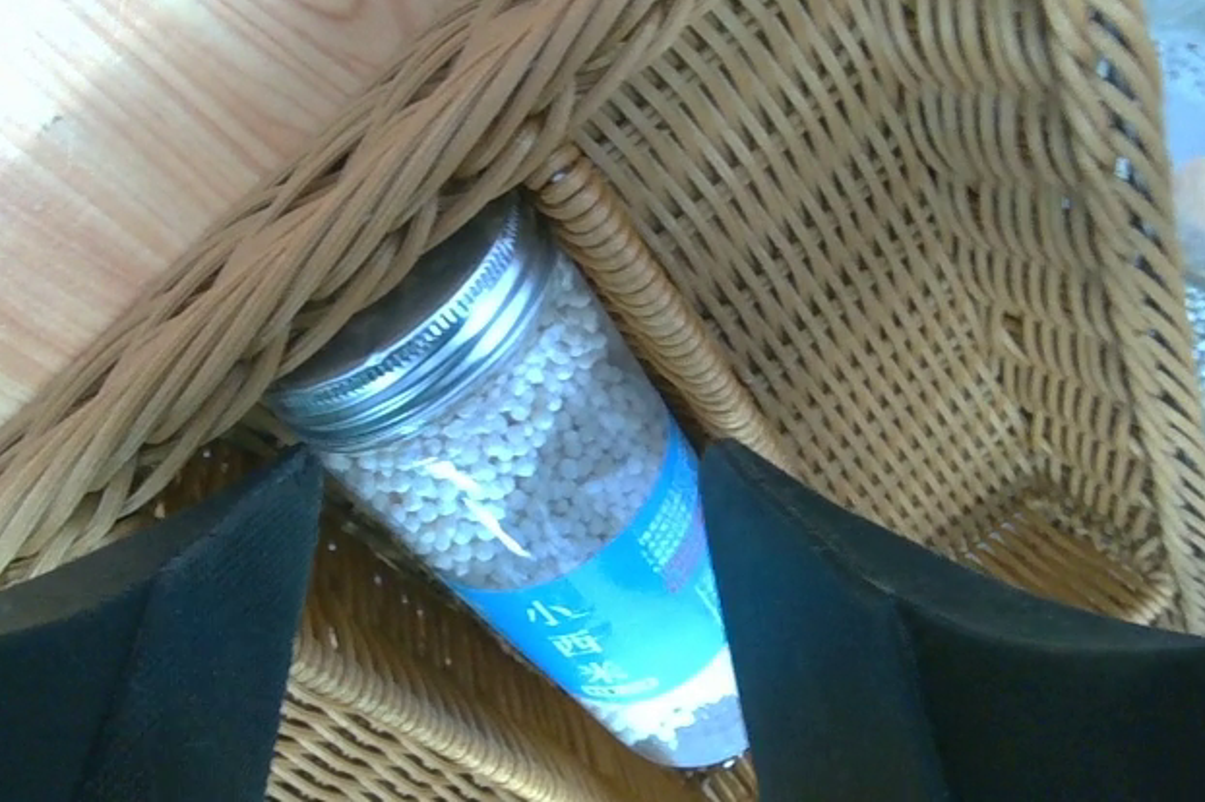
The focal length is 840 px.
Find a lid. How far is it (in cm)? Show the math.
Position in the image: (427, 338)
Opposite edges: (310, 441), (547, 235)
Size in pixels = sqrt((547 - 310)^2 + (441 - 235)^2) = 314 px
Actual size: about 4.9 cm
Distance = focal length * actual size / size in pixels = 840 * 4.9 / 314 = 13.1 cm
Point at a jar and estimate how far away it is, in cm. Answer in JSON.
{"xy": [477, 413], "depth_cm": 13.4}
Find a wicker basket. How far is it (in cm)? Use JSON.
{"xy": [803, 76], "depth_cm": 19.4}
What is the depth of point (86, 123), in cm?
15.3
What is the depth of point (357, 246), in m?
0.116
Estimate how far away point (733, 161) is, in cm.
20.1
